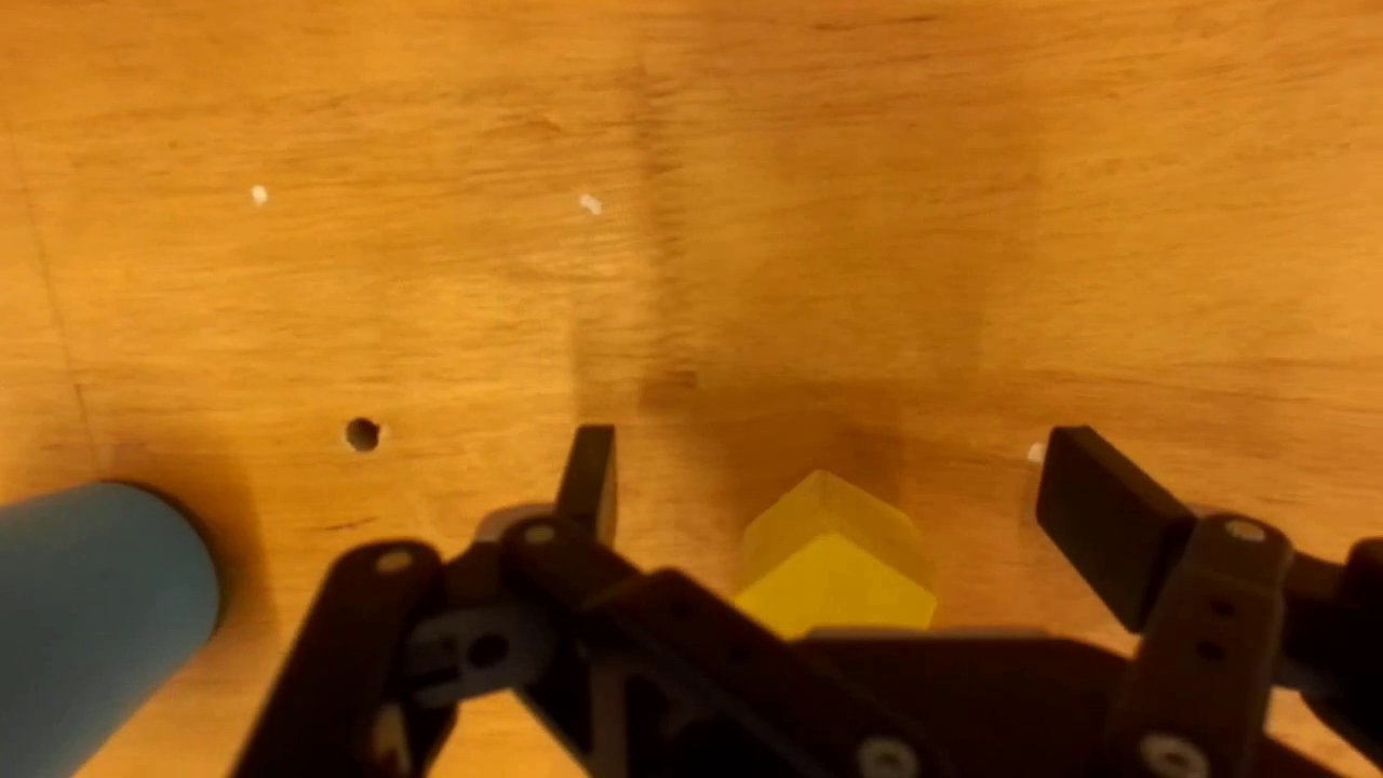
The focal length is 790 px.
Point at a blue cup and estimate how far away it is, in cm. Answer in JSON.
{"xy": [97, 615], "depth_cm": 17.4}
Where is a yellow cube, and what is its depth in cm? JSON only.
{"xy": [838, 579], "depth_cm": 14.4}
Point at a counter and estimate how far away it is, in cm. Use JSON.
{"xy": [811, 216], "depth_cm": 17.7}
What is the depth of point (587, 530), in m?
0.12
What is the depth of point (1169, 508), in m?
0.13
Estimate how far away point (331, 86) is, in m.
0.18
